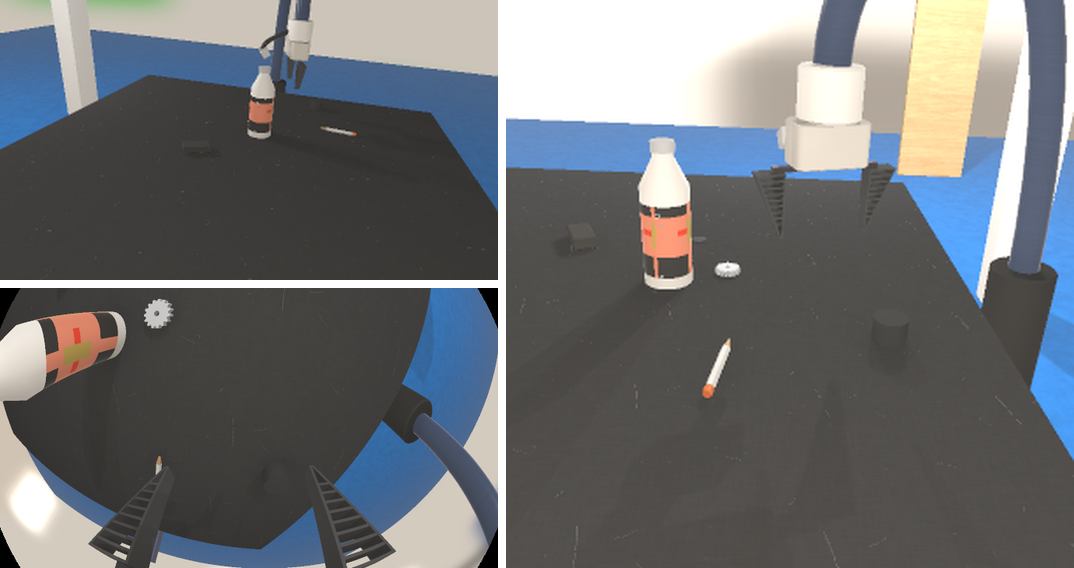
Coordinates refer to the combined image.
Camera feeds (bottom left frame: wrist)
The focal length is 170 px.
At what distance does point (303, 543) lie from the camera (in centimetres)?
211.2

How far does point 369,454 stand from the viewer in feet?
3.672

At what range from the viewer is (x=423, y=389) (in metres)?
0.790

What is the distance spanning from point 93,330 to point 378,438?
1.507m

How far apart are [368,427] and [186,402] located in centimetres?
25.7

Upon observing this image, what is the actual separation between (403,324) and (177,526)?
0.625 metres

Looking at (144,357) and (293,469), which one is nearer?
(144,357)

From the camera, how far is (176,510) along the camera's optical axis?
32.2cm

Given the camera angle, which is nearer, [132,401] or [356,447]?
[132,401]

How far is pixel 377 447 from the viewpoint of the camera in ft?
3.540

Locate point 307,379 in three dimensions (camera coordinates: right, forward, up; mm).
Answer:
(66, 173, 54)

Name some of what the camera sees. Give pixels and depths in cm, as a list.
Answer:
- pencil (159, 464): 23.1 cm
- gear (154, 313): 12.4 cm

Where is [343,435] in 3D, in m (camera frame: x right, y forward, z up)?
(0.138, 0.214, -0.011)

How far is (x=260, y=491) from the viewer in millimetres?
275

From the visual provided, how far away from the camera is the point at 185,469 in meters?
0.246

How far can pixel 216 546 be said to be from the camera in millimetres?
2135

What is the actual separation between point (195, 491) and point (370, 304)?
38.4cm
